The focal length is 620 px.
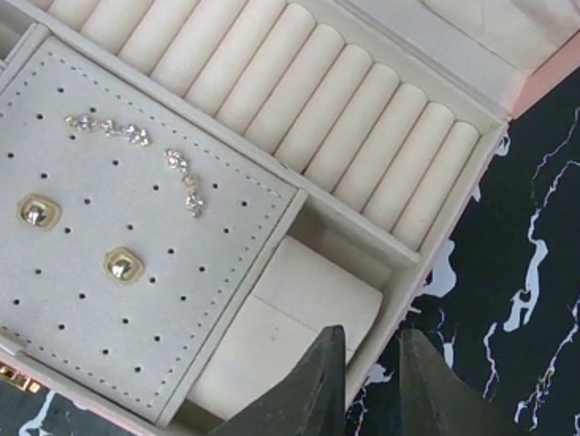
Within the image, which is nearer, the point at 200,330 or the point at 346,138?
the point at 200,330

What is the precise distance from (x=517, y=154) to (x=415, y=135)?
0.103 meters

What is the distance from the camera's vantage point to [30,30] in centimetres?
23.1

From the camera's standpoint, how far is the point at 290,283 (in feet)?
0.731

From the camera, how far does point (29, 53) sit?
9.06 inches

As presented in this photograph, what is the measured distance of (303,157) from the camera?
24.4 centimetres

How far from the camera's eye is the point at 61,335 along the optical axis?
0.712ft

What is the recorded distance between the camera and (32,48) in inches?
9.07

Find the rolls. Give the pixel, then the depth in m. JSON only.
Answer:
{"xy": [183, 16], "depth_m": 0.248}

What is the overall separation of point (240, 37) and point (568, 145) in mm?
191

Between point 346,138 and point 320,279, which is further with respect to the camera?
point 346,138

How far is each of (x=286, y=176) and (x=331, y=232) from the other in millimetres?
32

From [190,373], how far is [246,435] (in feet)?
0.462

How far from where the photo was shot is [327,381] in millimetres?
105

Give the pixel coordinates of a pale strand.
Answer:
(143,143)

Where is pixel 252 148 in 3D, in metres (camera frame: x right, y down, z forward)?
(-0.013, -0.025, 0.234)

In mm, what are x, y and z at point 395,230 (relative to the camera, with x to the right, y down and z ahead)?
(41, 5, 241)

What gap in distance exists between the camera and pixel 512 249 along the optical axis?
0.316 m
